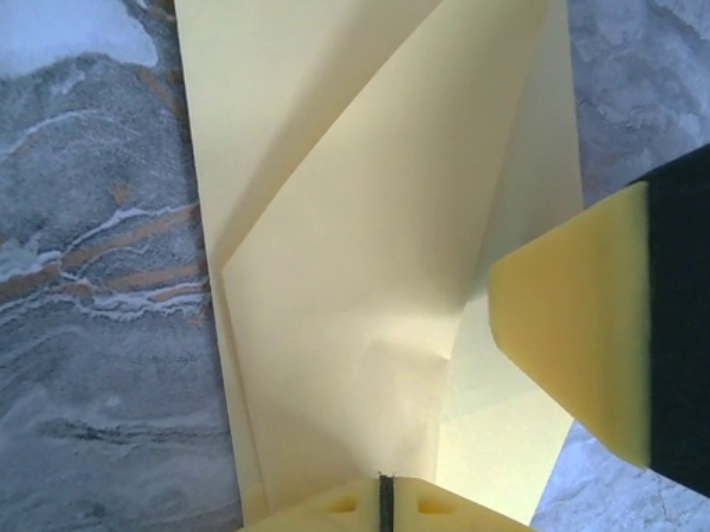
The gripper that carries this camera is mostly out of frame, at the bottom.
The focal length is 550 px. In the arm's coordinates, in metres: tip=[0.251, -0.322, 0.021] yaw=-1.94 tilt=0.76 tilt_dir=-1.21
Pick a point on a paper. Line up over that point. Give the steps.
Paper: pixel (343, 250)
Going straight down, the gripper lands at: (365, 501)
Error right in the image ≈ -0.007 m
Error up in the image ≈ 0.045 m
Image right, in the arm's axes = (cos(yaw), sin(yaw)) = (cos(-1.94), sin(-1.94)) = (-0.361, -0.933)
Image up, in the arm's axes = (-sin(yaw), cos(yaw)) = (0.933, -0.361)
Move = error right × image right + error up × image up = -0.007 × (-0.361, -0.933) + 0.045 × (0.933, -0.361) = (0.045, -0.010) m
New position = tip + move = (0.251, -0.322) + (0.045, -0.010) = (0.296, -0.332) m
Distance to move = √(0.045² + (-0.010)²) = 0.046 m
Lined up before moving (within 0.02 m)? 0.046 ≥ 0.02, so no
